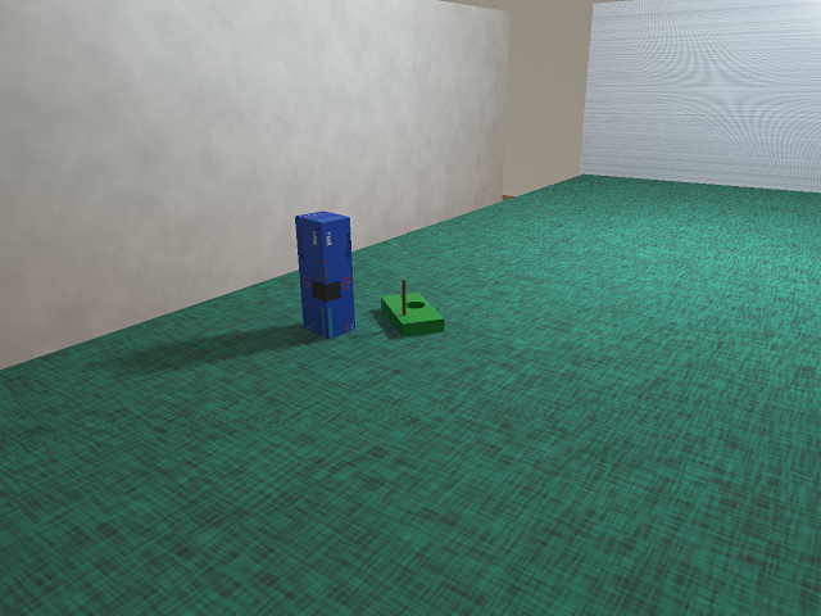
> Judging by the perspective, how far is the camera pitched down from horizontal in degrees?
21
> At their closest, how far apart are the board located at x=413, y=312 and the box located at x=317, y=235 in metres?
0.043
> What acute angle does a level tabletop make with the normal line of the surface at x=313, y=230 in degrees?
0
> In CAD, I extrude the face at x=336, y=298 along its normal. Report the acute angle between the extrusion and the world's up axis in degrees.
90
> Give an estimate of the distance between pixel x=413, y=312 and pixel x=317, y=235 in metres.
0.139
